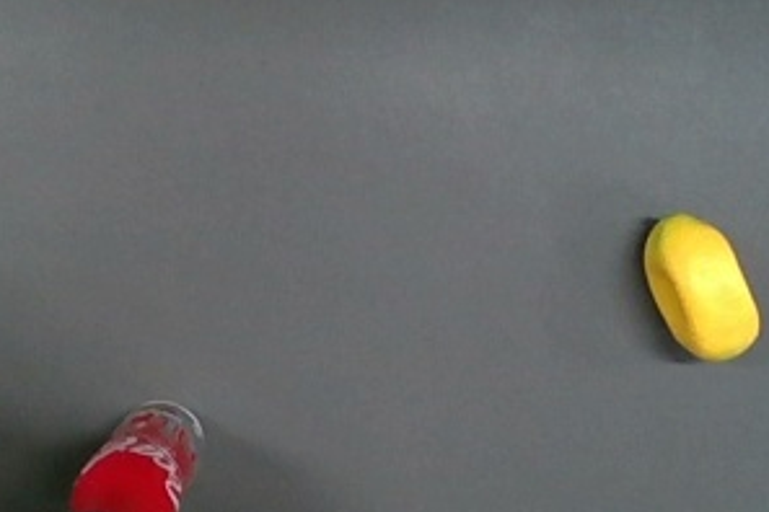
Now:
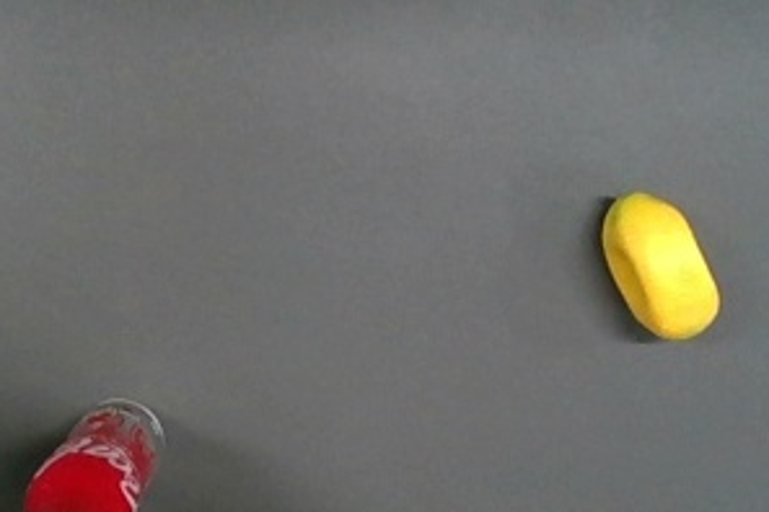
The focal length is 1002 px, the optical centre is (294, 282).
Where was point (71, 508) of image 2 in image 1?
[117, 503]
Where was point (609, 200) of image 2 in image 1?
[653, 221]
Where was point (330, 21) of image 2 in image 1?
[381, 37]
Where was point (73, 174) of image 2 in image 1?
[125, 179]
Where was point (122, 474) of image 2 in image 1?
[167, 473]
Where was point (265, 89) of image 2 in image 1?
[315, 101]
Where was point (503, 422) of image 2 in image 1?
[540, 437]
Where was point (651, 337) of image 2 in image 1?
[690, 357]
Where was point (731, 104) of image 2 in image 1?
out of view
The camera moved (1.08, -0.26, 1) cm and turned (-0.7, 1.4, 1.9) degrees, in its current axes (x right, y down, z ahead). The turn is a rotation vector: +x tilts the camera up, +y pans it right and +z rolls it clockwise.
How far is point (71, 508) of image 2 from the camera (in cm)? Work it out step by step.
Same point in image 1: (117, 503)
Lens distortion: small
Without the rotation = (117, 503) rotated by (0.7, -1.4, -1.9) degrees = (99, 497)
Disparity in x = 99 - 71 = 28 px
Pixels from centre = 99 - 294 = -195 px
Depth = (focal length * move right - pixels from centre * move ahead) / disparity = (1002 * 1.08 - (-195) * 1) / 28 = (1082.16 - (-195)) / 28 = 1277.16 / 28 = 45.6 cm
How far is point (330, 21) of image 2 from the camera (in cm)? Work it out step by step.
Same point in image 1: (381, 37)
Lens distortion: small
Without the rotation = (381, 37) rotated by (0.7, -1.4, -1.9) degrees = (348, 22)
Disparity in x = 348 - 330 = 18 px
Pixels from centre = 348 - 294 = 54 px
Depth = (focal length * move right - pixels from centre * move ahead) / disparity = (1002 * 1.08 - 54 * 1) / 18 = (1082.16 - 54) / 18 = 1028.16 / 18 = 57.1 cm
